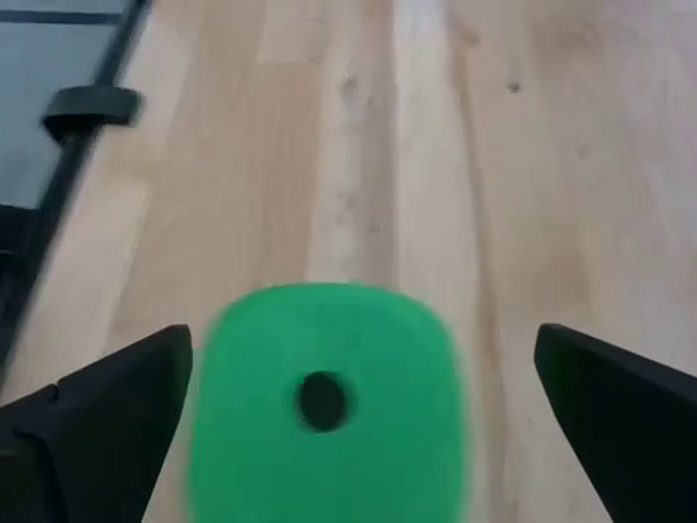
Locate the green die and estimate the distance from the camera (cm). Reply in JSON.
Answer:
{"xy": [324, 398], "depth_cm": 11.5}

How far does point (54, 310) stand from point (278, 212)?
11.3cm

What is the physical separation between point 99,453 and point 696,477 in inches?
3.42

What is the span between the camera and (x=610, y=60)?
11.10 inches

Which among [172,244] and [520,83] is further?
[520,83]

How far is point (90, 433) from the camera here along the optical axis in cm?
6.6

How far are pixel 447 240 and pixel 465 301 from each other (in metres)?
0.031

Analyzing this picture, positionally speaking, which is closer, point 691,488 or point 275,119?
point 691,488

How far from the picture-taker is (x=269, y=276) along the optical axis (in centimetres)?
21.6

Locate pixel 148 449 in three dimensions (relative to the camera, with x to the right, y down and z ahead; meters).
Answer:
(-0.037, 0.035, 0.084)

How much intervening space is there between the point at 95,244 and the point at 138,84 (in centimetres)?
10.8

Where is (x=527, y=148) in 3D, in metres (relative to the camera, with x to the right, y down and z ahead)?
(0.094, -0.059, 0.253)

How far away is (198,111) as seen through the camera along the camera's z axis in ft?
0.857

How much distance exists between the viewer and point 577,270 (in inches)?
8.72

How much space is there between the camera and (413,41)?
0.941ft

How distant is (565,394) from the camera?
0.098 metres

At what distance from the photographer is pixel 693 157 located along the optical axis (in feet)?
0.825
